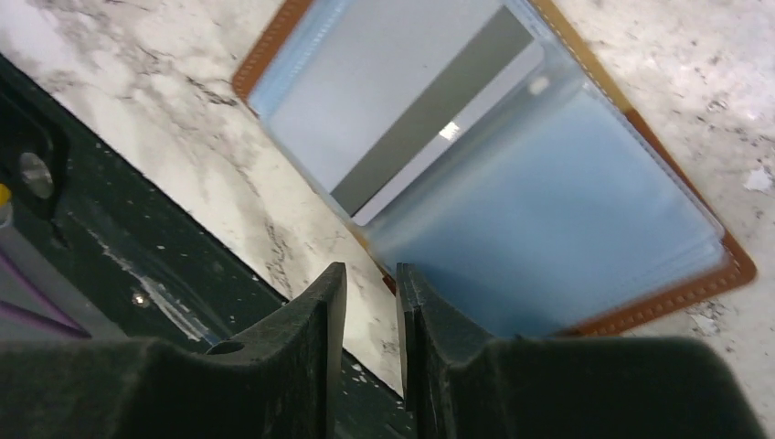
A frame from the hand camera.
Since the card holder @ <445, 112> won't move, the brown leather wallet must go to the left in the image to meet it.
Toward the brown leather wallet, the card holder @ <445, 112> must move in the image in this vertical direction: down.
